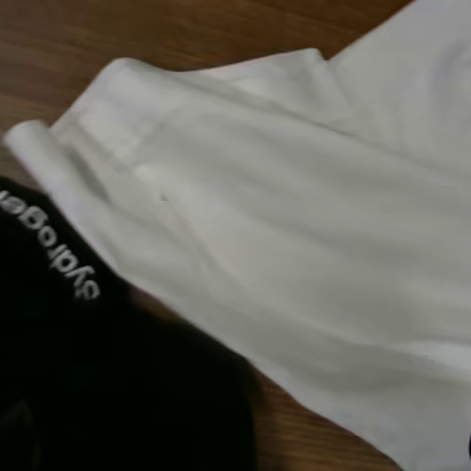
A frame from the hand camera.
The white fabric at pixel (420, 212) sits 16.2 cm from the gripper's fingertips.
